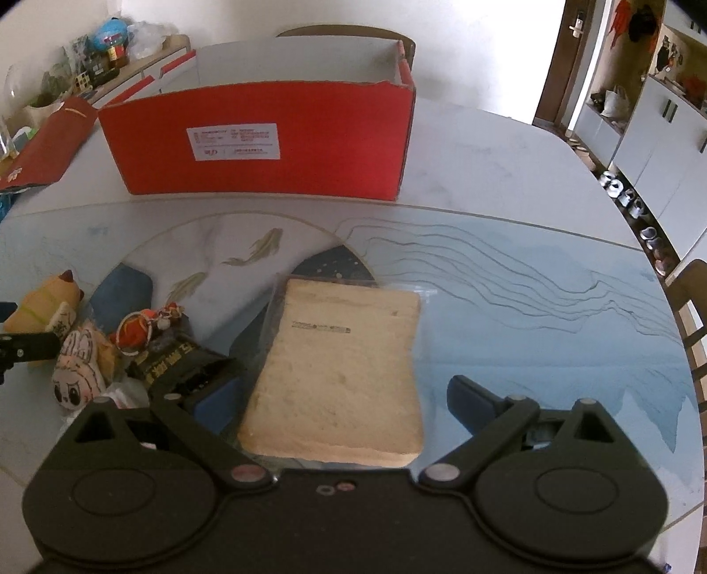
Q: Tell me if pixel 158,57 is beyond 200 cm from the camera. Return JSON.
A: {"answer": false}
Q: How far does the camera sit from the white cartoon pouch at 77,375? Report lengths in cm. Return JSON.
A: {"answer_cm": 14.1}
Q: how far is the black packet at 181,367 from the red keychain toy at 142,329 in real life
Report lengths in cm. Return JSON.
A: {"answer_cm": 5.6}
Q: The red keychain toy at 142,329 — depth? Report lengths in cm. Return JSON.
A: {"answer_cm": 17.6}
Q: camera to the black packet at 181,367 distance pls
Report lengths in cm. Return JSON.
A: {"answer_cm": 14.7}
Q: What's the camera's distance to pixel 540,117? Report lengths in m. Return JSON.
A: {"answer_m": 2.219}
